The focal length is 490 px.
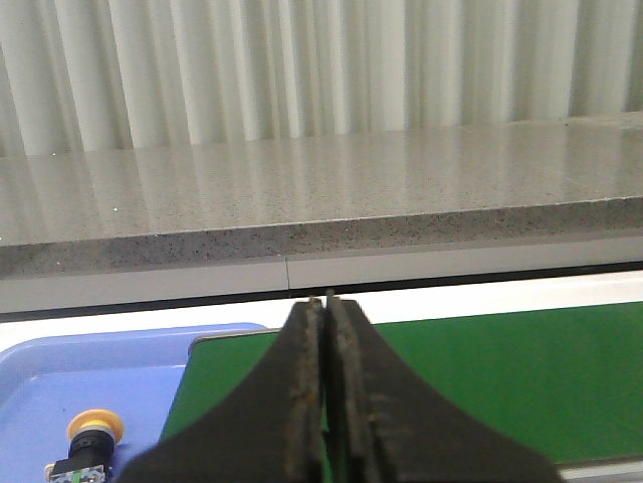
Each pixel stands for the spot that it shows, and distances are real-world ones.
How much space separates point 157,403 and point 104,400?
1.97 inches

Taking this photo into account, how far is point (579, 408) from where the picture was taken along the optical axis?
297mm

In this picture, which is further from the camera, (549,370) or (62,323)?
(62,323)

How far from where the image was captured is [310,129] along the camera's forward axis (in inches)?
43.86

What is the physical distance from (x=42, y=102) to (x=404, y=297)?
0.933 meters

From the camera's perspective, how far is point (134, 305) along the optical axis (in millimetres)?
600

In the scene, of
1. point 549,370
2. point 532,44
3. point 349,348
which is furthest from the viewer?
point 532,44

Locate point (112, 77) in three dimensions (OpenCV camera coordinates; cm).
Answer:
(-46.0, -30.8, 108.5)

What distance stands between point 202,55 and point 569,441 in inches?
39.08

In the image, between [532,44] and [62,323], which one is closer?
[62,323]

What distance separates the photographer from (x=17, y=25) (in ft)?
3.341

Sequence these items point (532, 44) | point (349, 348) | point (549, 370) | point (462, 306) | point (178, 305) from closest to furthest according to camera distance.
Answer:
point (349, 348) → point (549, 370) → point (462, 306) → point (178, 305) → point (532, 44)

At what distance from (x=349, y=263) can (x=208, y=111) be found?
2.137 feet

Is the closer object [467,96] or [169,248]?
[169,248]

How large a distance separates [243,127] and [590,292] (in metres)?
0.771

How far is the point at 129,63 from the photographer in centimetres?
104.9

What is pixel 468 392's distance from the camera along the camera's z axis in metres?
0.315

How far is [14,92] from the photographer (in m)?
1.046

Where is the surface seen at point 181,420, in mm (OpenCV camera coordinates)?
(-87, 124, 308)

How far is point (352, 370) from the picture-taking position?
0.268 ft

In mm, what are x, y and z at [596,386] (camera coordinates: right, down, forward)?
(172, 105, 313)

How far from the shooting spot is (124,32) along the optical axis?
102.9cm
